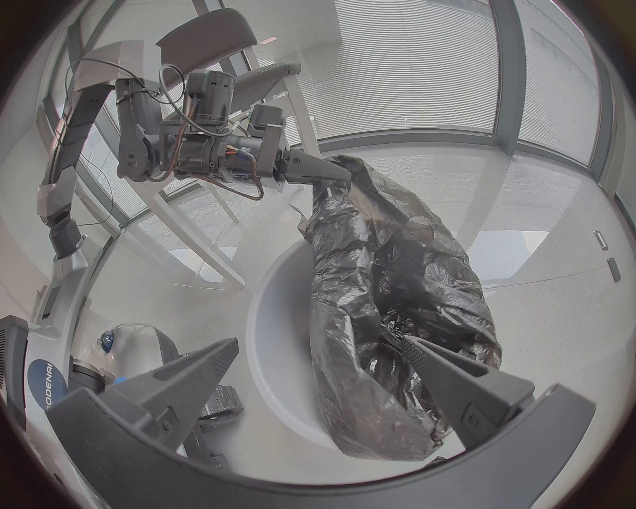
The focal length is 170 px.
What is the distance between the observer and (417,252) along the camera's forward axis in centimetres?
15.5

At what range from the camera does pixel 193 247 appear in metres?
0.346

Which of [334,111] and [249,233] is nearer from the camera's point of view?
[249,233]

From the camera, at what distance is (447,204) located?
0.482 meters

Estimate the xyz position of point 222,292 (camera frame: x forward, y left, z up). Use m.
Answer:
(0.514, 0.312, -0.125)

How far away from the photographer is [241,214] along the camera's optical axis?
766mm

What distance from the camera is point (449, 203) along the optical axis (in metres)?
0.482

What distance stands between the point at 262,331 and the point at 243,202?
2.692 ft

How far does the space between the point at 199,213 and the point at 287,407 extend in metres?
1.159

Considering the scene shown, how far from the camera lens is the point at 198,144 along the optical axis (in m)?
0.147

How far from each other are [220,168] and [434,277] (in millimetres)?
249

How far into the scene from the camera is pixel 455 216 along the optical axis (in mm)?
448

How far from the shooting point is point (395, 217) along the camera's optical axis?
16.4 cm

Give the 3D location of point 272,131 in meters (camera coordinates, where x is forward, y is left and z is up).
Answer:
(0.140, 0.043, 0.118)

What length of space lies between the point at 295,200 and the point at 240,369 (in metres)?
0.628

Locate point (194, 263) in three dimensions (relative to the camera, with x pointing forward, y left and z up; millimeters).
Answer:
(653, 538, -38)

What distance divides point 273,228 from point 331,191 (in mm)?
485

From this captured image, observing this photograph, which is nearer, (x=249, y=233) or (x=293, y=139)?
(x=249, y=233)

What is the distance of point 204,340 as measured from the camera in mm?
425

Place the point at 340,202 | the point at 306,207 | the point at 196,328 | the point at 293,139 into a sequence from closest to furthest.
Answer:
the point at 340,202
the point at 196,328
the point at 306,207
the point at 293,139

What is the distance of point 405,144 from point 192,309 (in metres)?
1.268

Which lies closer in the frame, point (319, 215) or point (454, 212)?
point (319, 215)

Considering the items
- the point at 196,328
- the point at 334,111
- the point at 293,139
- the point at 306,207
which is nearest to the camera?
the point at 196,328
